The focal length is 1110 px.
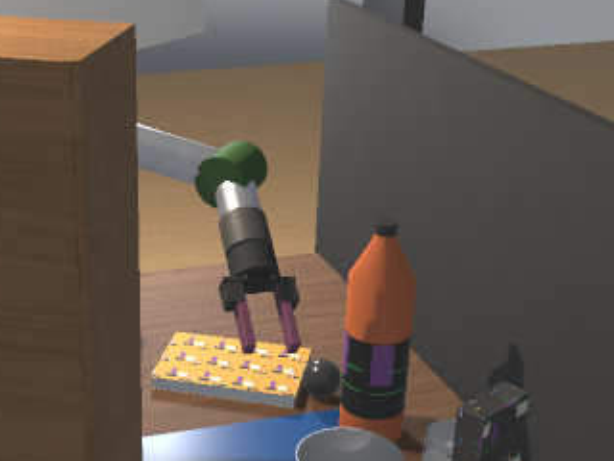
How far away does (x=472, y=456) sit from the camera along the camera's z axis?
4.237 feet

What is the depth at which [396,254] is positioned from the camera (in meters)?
1.45

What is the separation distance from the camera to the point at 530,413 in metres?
1.48

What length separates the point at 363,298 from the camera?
4.762 ft

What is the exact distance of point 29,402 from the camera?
3.534 ft

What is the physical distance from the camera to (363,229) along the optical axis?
1916mm
